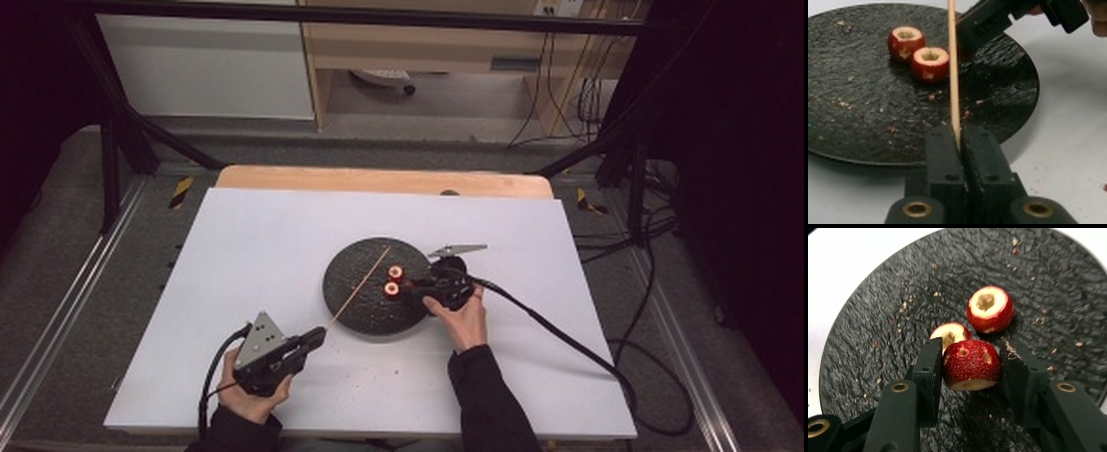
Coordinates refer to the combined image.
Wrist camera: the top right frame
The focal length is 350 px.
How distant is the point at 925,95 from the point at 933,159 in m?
0.166

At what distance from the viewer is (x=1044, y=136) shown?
24.5 centimetres

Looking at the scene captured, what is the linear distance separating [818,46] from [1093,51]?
0.254 metres

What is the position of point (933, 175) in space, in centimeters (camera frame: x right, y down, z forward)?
(-0.6, 1.5, 8.1)

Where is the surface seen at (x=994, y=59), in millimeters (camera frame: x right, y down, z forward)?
(28, -41, 284)

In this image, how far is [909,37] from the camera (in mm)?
285

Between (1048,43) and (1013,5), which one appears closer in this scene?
(1013,5)

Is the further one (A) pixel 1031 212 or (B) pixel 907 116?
(B) pixel 907 116

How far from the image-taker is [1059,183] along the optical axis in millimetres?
213

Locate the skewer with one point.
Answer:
[951, 45]

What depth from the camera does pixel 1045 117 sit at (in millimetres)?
262

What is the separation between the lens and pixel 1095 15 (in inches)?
10.17

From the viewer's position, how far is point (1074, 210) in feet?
0.653

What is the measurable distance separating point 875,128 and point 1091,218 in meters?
0.135

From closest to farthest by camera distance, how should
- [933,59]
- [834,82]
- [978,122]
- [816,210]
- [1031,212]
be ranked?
[1031,212]
[816,210]
[978,122]
[834,82]
[933,59]

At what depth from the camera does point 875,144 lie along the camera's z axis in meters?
0.198

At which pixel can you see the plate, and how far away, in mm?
(823, 93), 234 mm

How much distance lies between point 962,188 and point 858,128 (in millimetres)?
148

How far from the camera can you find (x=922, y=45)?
28.1 centimetres
